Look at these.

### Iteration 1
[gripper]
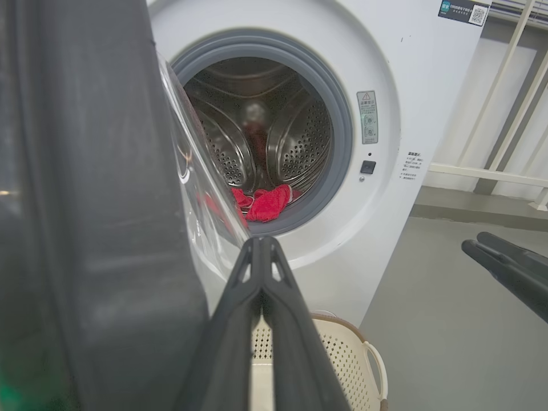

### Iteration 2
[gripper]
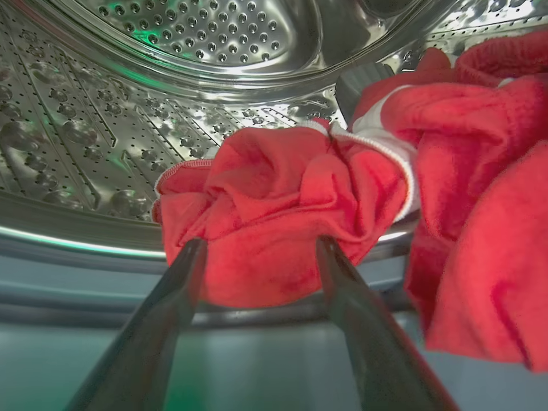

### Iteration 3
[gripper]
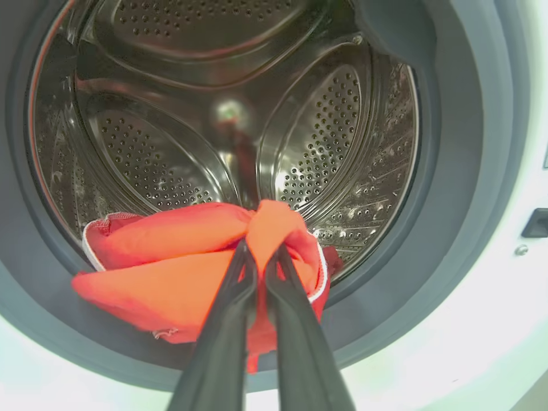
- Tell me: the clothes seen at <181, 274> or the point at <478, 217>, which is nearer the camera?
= clothes seen at <181, 274>
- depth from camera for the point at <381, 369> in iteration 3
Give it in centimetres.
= 24.1
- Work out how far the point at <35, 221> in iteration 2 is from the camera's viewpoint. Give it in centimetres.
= 12.5
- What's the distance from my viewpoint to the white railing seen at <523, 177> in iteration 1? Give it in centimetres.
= 141.2
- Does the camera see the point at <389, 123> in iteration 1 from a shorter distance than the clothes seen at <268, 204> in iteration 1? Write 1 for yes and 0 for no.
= 1
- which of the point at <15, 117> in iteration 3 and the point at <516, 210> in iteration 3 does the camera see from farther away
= point at <516, 210> in iteration 3
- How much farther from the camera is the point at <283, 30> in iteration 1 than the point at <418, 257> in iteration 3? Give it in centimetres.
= 15.2
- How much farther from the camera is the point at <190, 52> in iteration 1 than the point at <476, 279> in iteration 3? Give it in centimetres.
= 16.4
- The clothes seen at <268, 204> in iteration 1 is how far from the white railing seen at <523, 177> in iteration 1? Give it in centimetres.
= 153.8
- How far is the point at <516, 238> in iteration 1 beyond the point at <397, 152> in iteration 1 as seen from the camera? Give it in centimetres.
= 80.9
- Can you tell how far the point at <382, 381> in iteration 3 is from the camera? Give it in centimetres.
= 24.8
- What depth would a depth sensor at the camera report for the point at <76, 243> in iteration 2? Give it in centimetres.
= 12.9
